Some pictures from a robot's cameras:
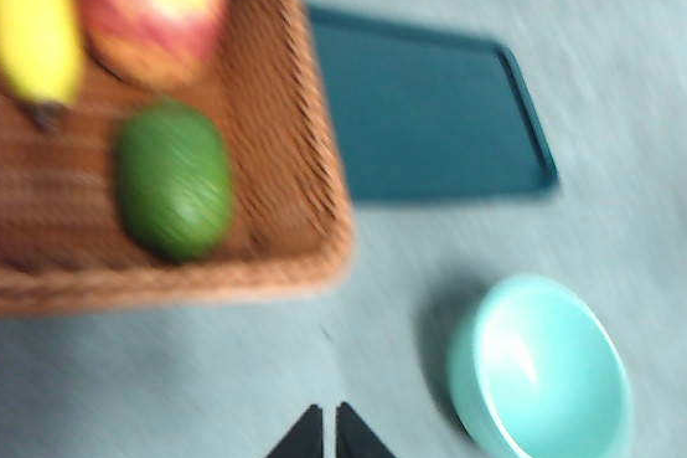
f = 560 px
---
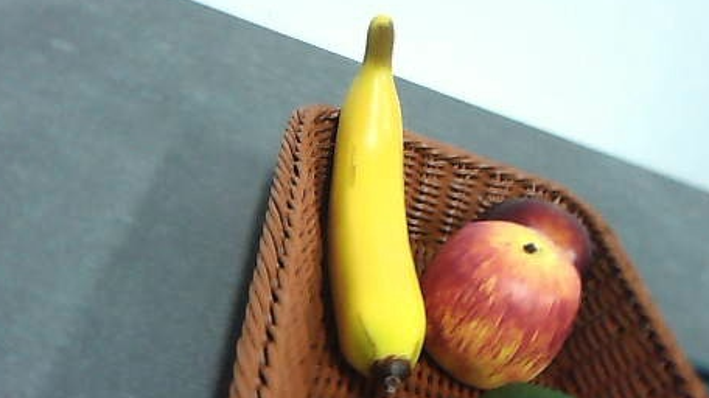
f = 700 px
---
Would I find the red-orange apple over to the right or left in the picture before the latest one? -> Left.
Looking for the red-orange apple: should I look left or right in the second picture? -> Right.
